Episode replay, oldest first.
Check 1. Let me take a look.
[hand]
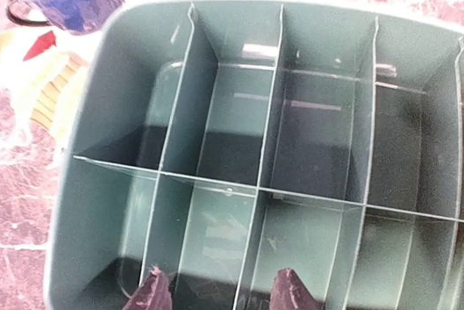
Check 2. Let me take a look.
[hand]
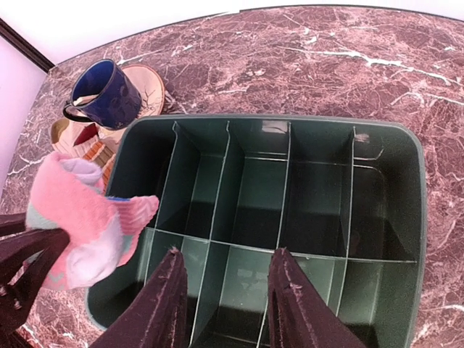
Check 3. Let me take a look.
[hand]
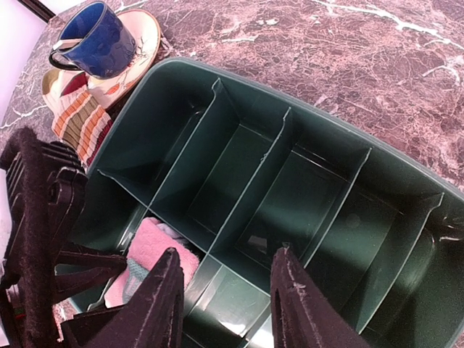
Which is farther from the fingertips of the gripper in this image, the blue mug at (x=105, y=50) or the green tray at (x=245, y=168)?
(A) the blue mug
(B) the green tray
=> A
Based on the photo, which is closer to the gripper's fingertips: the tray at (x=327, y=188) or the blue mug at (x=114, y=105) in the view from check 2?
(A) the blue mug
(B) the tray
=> B
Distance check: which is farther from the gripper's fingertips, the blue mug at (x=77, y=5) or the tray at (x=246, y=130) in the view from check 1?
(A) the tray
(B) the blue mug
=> B
